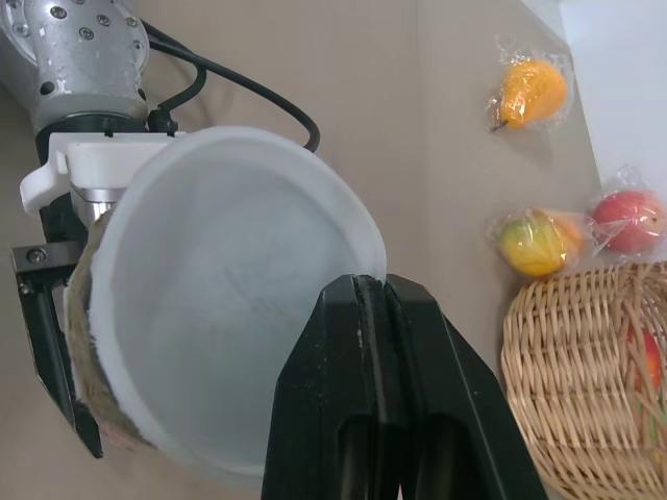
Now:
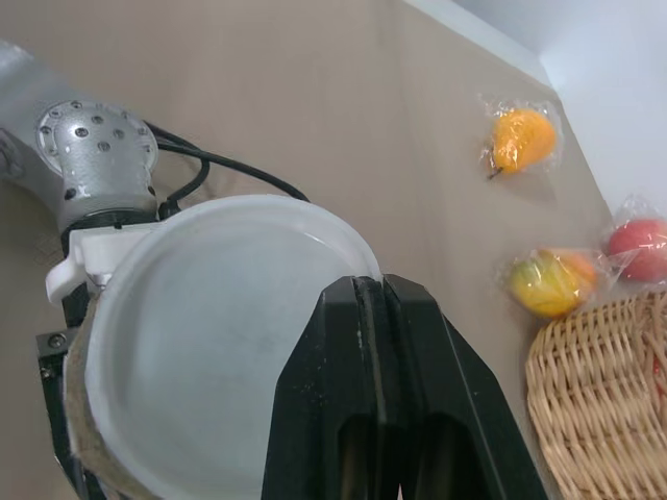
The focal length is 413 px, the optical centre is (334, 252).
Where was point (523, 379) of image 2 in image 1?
[500, 333]
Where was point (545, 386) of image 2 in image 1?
[520, 342]
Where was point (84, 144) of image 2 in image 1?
[62, 28]
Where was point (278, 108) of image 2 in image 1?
[283, 22]
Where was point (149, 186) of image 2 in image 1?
[139, 89]
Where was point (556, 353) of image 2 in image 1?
[535, 312]
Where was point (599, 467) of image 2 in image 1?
[559, 419]
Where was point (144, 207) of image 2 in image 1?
[133, 114]
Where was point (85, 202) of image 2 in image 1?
[66, 100]
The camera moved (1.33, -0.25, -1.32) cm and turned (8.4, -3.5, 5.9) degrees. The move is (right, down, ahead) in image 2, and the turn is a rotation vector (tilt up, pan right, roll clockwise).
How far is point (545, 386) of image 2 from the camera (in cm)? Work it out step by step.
In image 1: (520, 342)
Lens distortion: small
With the camera's turn undone = (520, 342) rotated by (-8.4, 3.5, -5.9) degrees = (572, 389)
Disparity in x = 572 - 545 = 27 px
Pixels from centre = 572 - 334 = 238 px
Depth = (focal length · move right - pixels from centre · move ahead) / disparity = (413 · 1.33 - 238 · (-1.32)) / 27 = (549.29 - (-314.16)) / 27 = 863.45 / 27 = 32.0 cm
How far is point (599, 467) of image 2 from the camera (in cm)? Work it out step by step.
In image 1: (559, 419)
Lens distortion: small
With the camera's turn undone = (559, 419) rotated by (-8.4, 3.5, -5.9) degrees = (632, 474)
Disparity in x = 632 - 599 = 33 px
Pixels from centre = 632 - 334 = 298 px
Depth = (focal length · move right - pixels from centre · move ahead) / disparity = (413 · 1.33 - 298 · (-1.32)) / 33 = (549.29 - (-393.36)) / 33 = 942.65 / 33 = 28.6 cm
